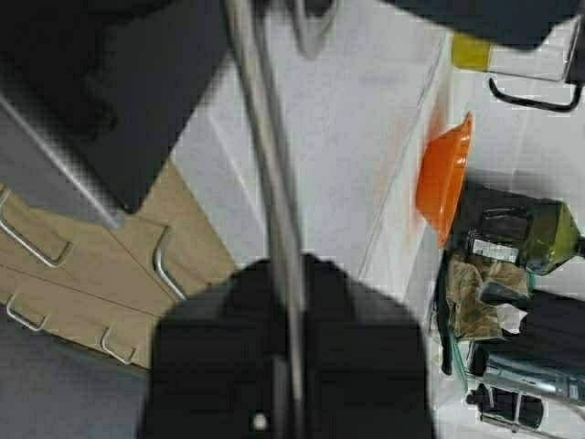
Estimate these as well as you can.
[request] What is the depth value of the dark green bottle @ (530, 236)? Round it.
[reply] 108 cm.
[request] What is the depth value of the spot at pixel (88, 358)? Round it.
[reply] 131 cm.
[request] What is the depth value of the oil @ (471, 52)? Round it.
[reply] 74 cm.
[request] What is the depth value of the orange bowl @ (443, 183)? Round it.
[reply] 68 cm.
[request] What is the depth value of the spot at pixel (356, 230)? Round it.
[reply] 52 cm.
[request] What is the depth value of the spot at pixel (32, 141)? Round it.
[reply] 18 cm.
